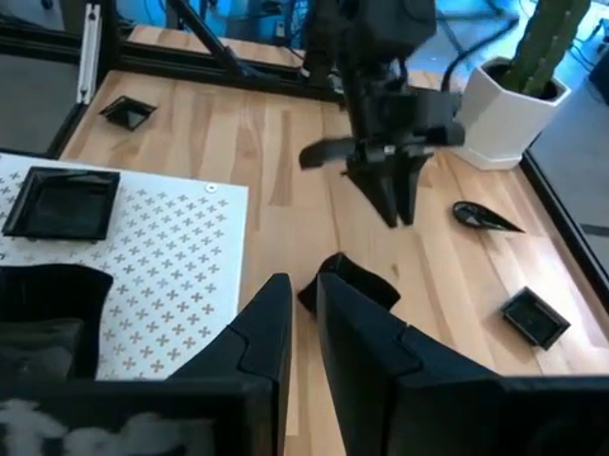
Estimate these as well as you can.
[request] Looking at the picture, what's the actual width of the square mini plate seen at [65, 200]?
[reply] 2.5 inches
